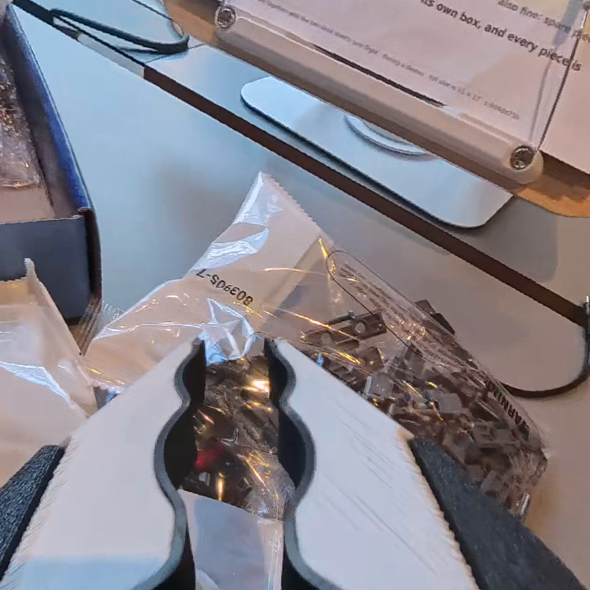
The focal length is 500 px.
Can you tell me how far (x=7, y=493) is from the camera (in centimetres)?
7.3

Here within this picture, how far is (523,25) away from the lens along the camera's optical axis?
313 mm

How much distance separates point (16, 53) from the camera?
297 mm

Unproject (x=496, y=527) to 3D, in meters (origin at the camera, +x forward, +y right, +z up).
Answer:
(0.076, 0.031, -0.038)

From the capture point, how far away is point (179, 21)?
0.363 metres

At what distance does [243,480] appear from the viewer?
0.608ft

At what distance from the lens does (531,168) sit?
304mm

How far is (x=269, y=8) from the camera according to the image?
33.9 cm

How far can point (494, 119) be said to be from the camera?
31.3 cm

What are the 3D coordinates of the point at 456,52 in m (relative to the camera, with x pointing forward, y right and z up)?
(0.319, 0.084, 0.125)

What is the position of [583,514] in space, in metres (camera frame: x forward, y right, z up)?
(0.230, 0.133, -0.106)

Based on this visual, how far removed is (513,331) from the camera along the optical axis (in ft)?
1.041
